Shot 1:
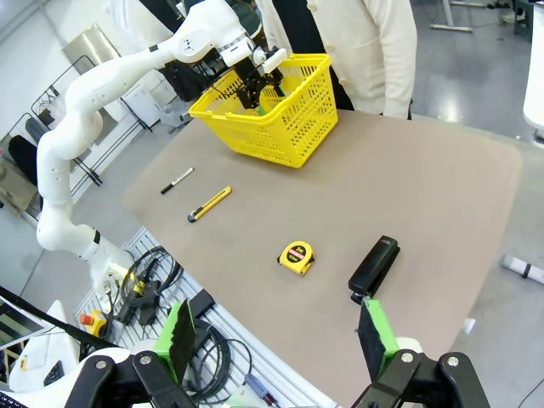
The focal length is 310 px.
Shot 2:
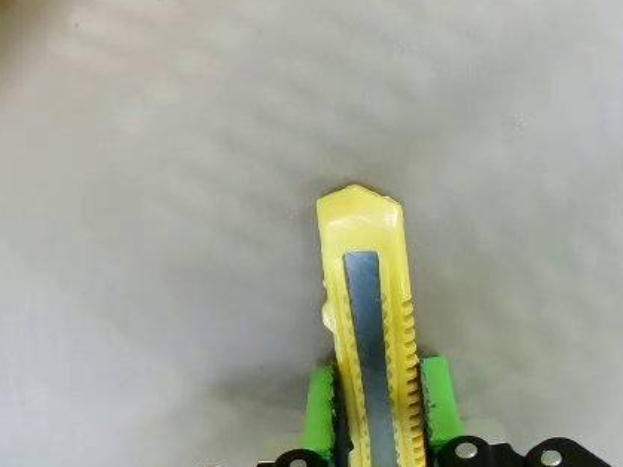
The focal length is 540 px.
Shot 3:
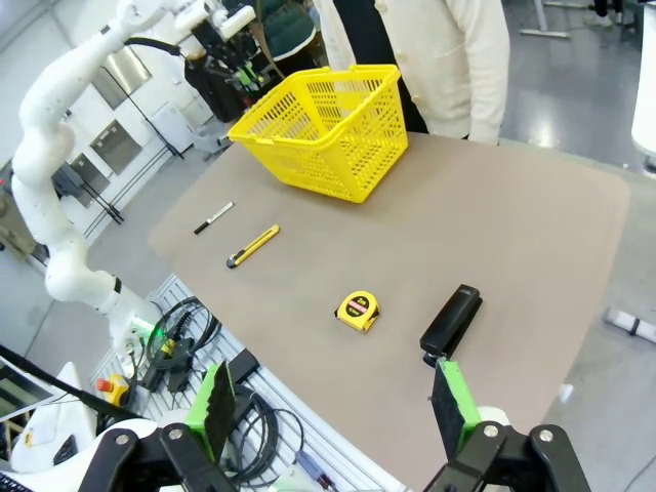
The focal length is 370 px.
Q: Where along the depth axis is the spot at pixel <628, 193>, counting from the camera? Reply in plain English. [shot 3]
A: Maybe 470 millimetres.
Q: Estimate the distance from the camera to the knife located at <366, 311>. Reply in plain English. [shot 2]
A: I'd say 134 millimetres.
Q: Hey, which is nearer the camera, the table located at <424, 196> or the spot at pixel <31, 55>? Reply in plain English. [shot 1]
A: The table located at <424, 196>, I think.
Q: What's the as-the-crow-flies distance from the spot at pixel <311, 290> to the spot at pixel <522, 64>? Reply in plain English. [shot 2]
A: Around 86 millimetres, point to point.
